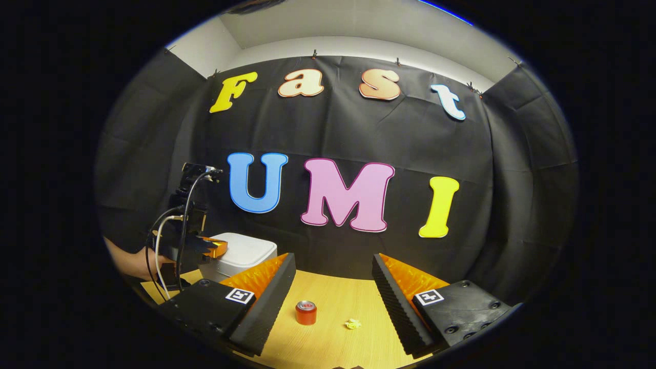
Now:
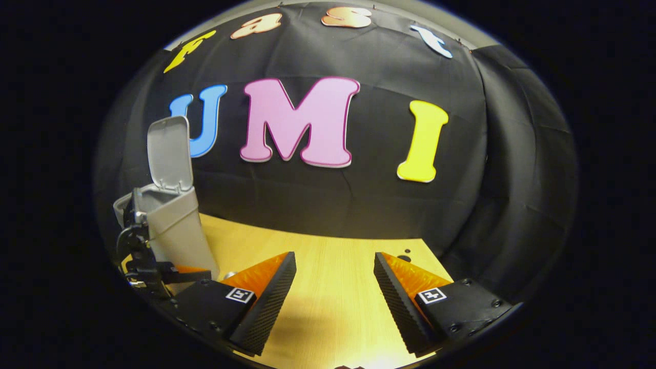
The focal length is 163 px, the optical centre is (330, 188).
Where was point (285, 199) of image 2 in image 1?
[334, 253]
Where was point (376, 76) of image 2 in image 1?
[406, 157]
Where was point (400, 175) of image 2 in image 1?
[421, 235]
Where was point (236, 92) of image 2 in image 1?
[295, 164]
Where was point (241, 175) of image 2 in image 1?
[299, 233]
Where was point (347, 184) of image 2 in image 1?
[382, 243]
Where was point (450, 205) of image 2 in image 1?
[460, 252]
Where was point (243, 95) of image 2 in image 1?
[303, 170]
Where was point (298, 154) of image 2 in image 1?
[348, 222]
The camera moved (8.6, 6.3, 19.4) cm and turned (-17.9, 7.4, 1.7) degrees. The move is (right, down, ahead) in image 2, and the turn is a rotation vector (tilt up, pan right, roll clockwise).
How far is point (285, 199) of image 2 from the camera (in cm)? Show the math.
In image 1: (334, 253)
Lens distortion: too large to triangulate
Estimated depth: about 54.5 cm
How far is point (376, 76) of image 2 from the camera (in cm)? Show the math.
In image 1: (406, 157)
Lens distortion: too large to triangulate
Estimated depth: about 38.6 cm
